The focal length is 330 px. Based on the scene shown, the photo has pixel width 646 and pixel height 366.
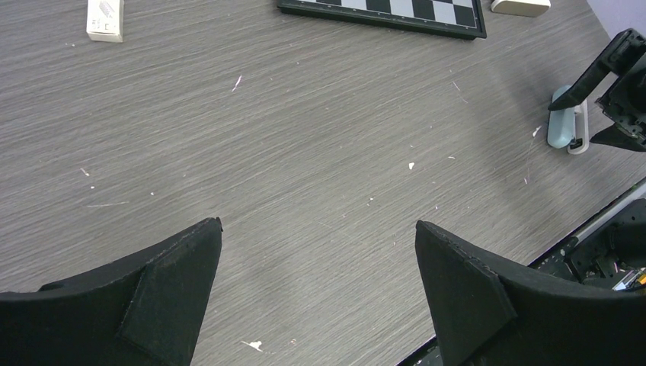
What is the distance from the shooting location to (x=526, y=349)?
6.9cm

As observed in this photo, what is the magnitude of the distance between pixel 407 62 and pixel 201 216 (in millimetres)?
346

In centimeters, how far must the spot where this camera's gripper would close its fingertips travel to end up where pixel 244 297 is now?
22.8

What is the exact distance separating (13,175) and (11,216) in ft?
0.131

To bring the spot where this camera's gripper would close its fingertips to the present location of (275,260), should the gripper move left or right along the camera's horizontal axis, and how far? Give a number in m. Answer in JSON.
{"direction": "left", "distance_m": 0.049}

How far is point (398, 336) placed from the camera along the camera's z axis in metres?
0.372

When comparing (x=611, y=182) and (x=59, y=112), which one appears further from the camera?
(x=611, y=182)

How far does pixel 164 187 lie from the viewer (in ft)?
1.130

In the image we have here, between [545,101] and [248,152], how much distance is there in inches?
18.72

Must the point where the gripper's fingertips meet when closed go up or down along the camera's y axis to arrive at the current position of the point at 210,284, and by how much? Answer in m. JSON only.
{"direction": "down", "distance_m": 0.023}

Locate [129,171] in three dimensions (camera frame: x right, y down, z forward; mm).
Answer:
(-201, -14, 339)

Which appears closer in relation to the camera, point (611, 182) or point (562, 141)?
point (562, 141)

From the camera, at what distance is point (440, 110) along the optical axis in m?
0.462

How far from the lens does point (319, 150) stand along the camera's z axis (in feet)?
1.313

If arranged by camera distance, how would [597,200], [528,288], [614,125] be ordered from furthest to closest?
[597,200], [614,125], [528,288]

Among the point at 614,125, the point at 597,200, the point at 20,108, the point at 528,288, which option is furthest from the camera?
the point at 597,200

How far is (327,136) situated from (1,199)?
0.332 meters

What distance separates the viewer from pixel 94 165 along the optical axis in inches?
13.07

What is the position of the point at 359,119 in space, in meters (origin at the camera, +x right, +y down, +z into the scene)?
(0.047, -0.085, 0.425)

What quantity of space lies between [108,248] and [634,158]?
2.536 ft

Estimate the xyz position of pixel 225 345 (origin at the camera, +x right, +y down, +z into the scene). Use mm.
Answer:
(-96, 159, 325)

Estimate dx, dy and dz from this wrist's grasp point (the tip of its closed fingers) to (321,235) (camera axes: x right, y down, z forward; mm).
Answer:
(0, 40, 227)

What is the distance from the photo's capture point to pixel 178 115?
0.366 meters

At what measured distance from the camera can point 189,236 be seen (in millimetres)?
115

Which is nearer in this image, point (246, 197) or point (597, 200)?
point (246, 197)

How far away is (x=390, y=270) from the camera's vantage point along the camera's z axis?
0.388 meters

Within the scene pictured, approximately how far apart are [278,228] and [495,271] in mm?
297
